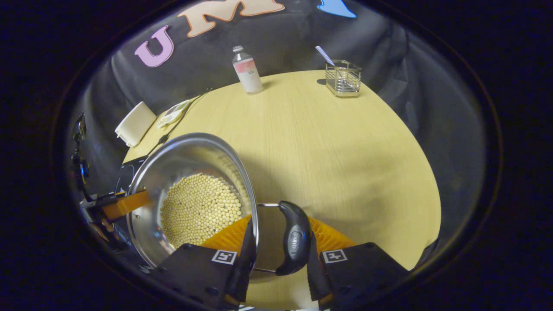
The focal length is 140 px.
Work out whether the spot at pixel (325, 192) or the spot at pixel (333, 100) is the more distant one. The spot at pixel (333, 100).
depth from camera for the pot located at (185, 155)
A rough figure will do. About 199mm.
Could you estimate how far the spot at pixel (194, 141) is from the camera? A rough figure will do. About 179mm.
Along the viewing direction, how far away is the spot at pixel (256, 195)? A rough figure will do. About 209mm.
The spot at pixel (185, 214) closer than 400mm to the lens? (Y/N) Y.
